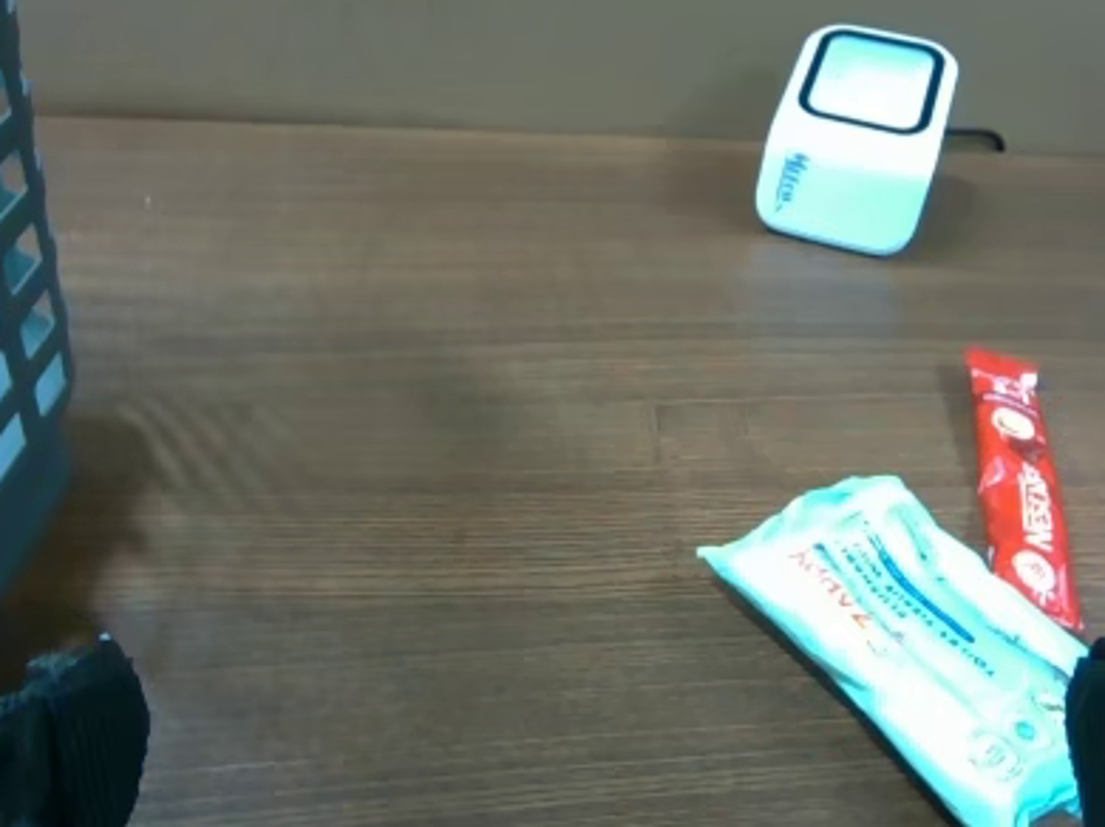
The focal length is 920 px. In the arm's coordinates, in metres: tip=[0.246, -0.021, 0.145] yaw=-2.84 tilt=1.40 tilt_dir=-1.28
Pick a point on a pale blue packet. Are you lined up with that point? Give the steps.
Pale blue packet: at (950, 661)
Going straight down, the gripper lands: below the picture
Offset right in the picture ≈ 0.109 m
Offset up in the picture ≈ 0.108 m
Picture right, in the arm's axes = (cos(yaw), sin(yaw)) = (cos(-2.84), sin(-2.84)) = (-0.955, -0.297)
Picture up, in the arm's axes = (-sin(yaw), cos(yaw)) = (0.297, -0.955)
Move = offset right · picture right + offset up · picture up = 0.109 · (-0.955, -0.297) + 0.108 · (0.297, -0.955) = (-0.072, -0.136) m
Goal = tip + move = (0.246, -0.021) + (-0.072, -0.136) = (0.174, -0.157) m
Length of the move = √((-0.072)² + (-0.136)²) = 0.154 m
Lined up (within 0.02 m)? 0.154 ≥ 0.02, so no
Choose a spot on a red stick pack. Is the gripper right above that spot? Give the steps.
Red stick pack: at (1021, 491)
Going straight down, the gripper lands: below the picture
Offset right in the picture ≈ 0.167 m
Offset up in the picture ≈ 0.196 m
Picture right, in the arm's axes = (cos(yaw), sin(yaw)) = (cos(-2.84), sin(-2.84)) = (-0.955, -0.297)
Picture up, in the arm's axes = (-sin(yaw), cos(yaw)) = (0.297, -0.955)
Move = offset right · picture right + offset up · picture up = 0.167 · (-0.955, -0.297) + 0.196 · (0.297, -0.955) = (-0.101, -0.237) m
Goal = tip + move = (0.246, -0.021) + (-0.101, -0.237) = (0.145, -0.258) m
Length of the move = √((-0.101)² + (-0.237)²) = 0.258 m
Lined up (within 0.02 m)? 0.258 ≥ 0.02, so no
